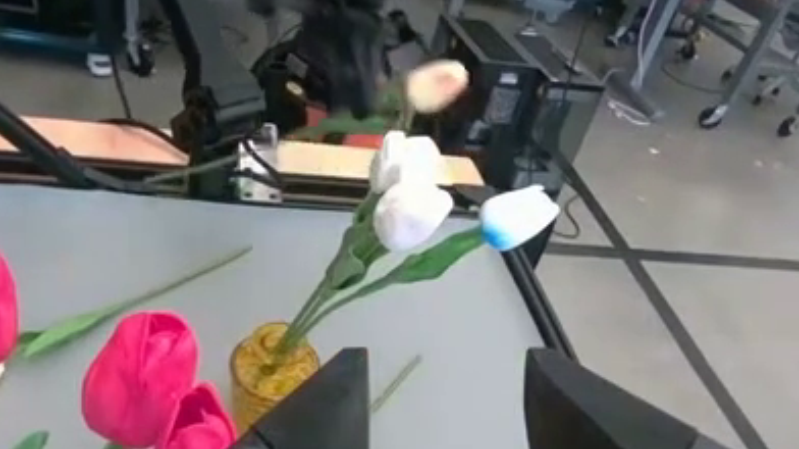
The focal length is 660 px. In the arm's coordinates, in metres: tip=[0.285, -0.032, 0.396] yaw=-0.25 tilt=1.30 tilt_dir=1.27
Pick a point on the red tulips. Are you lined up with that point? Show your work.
Red tulips: at (149, 380)
Where the gripper would land if lowered vertically: below the picture
Gap right in the picture ≈ -0.071 m
Gap up in the picture ≈ 0.069 m
Picture right, in the arm's axes = (cos(yaw), sin(yaw)) = (cos(-0.25), sin(-0.25)) = (0.969, -0.247)
Picture up, in the arm's axes = (-sin(yaw), cos(yaw)) = (0.247, 0.969)
Move = gap right × picture right + gap up × picture up = -0.071 × (0.969, -0.247) + 0.069 × (0.247, 0.969) = (-0.052, 0.084) m
Goal = tip + move = (0.285, -0.032) + (-0.052, 0.084) = (0.233, 0.052) m
Distance to move = √((-0.052)² + 0.084²) = 0.099 m
Lined up (within 0.02 m)? 0.099 ≥ 0.02, so no
